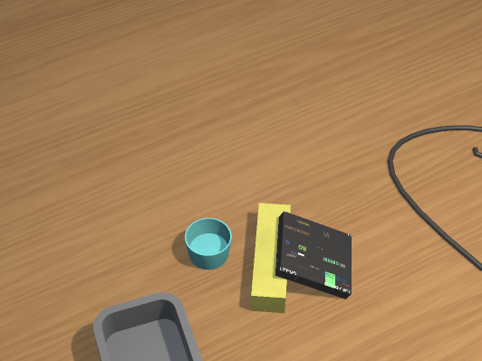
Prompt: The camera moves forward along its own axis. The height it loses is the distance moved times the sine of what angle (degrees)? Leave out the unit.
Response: 50

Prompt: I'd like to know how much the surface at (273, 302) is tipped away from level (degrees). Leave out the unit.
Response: 90

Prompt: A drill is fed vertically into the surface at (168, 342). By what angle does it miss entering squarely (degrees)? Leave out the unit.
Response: 0

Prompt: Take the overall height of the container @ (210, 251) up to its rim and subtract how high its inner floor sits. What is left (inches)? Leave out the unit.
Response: 0.9

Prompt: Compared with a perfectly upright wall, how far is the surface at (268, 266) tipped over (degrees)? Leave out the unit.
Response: 90

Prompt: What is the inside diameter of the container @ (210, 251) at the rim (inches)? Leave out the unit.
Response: 1.8

